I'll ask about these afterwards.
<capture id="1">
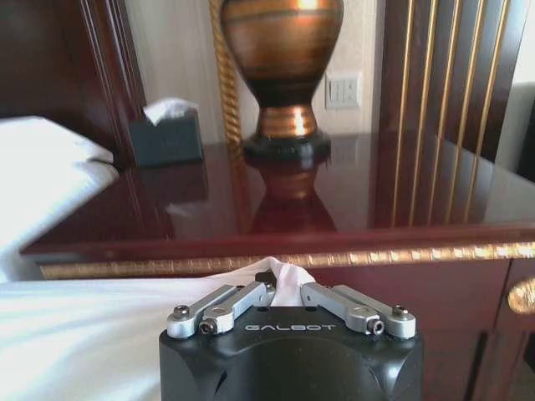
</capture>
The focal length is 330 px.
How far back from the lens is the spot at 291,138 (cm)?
The spot at 291,138 has a depth from the camera of 65.7 cm.
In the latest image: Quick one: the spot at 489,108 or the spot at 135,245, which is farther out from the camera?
Looking at the spot at 135,245 and the spot at 489,108, the one further back is the spot at 489,108.
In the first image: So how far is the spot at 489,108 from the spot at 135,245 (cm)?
Measured point to point, the spot at 489,108 and the spot at 135,245 are 98.9 cm apart.
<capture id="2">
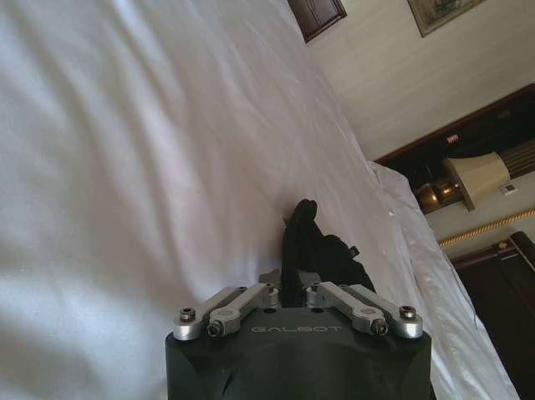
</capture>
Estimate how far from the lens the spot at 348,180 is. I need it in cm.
Seen from the camera, the spot at 348,180 lies at a depth of 76.1 cm.
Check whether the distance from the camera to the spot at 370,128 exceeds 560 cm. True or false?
False
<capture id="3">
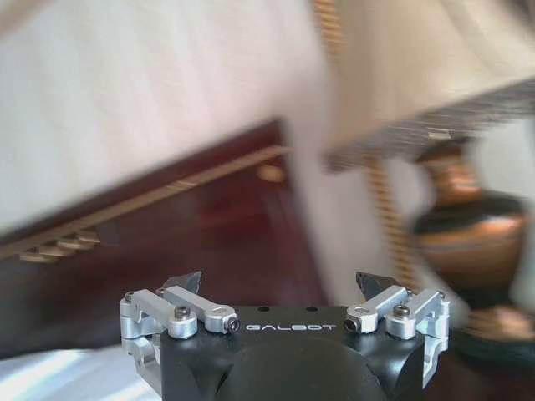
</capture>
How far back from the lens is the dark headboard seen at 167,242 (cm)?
From the look of it, the dark headboard seen at 167,242 is 102.8 cm from the camera.
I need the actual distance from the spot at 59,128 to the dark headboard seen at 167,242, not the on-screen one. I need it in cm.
As the crow flies, the spot at 59,128 to the dark headboard seen at 167,242 is 69.3 cm.
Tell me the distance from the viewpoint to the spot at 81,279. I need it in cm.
The spot at 81,279 is at a depth of 112.6 cm.
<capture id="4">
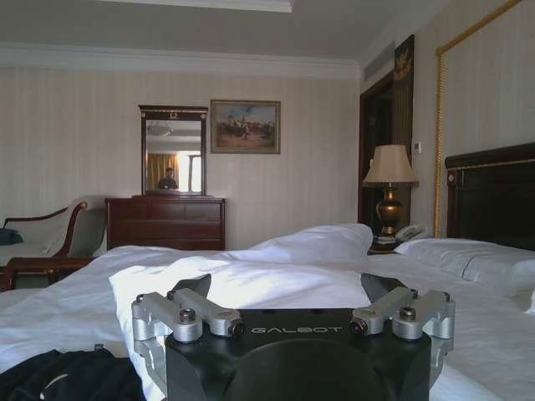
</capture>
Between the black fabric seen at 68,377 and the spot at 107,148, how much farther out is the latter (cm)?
Along the depth axis, the spot at 107,148 lies beyond the black fabric seen at 68,377 by 308.8 cm.
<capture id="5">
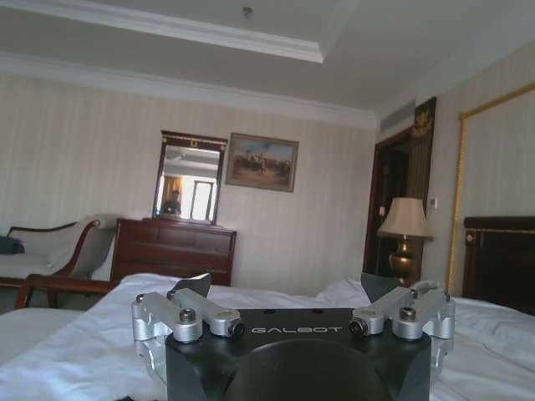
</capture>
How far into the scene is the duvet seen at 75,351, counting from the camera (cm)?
The camera sees the duvet seen at 75,351 at a depth of 80.6 cm.
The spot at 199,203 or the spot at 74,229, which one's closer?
Comparing the spot at 74,229 with the spot at 199,203, the nearer to the camera is the spot at 74,229.
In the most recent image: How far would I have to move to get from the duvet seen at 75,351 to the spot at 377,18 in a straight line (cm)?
A string stretched from the duvet seen at 75,351 to the spot at 377,18 would measure 253.0 cm.
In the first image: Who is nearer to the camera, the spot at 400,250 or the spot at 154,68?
Between the spot at 400,250 and the spot at 154,68, the one that comes first in depth is the spot at 400,250.
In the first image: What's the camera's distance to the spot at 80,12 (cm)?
The camera sees the spot at 80,12 at a depth of 68.8 cm.
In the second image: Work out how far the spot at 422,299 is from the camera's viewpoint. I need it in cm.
Relative to the camera, the spot at 422,299 sits at a depth of 104.9 cm.
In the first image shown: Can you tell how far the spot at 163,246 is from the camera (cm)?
The estimated depth of the spot at 163,246 from the camera is 41.3 cm.
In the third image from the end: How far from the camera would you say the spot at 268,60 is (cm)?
The z-distance from the camera to the spot at 268,60 is 98.4 cm.
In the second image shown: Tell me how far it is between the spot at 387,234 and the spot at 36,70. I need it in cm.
Measured point to point, the spot at 387,234 and the spot at 36,70 are 84.4 cm apart.
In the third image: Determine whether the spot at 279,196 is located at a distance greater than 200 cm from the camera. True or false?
False
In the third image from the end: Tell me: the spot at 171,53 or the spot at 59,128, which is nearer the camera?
Looking at the spot at 171,53 and the spot at 59,128, the camera sits closer to the spot at 171,53.
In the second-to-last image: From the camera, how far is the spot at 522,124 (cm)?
In camera coordinates, the spot at 522,124 has a depth of 165.3 cm.
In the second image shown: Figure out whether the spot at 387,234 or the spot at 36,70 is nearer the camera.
When the spot at 36,70 and the spot at 387,234 are compared by distance to the camera, the closer is the spot at 36,70.
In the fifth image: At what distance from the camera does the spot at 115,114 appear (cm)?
The spot at 115,114 is at a depth of 359.8 cm.
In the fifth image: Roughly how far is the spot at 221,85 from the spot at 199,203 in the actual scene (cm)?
The Euclidean distance from the spot at 221,85 to the spot at 199,203 measures 133.1 cm.
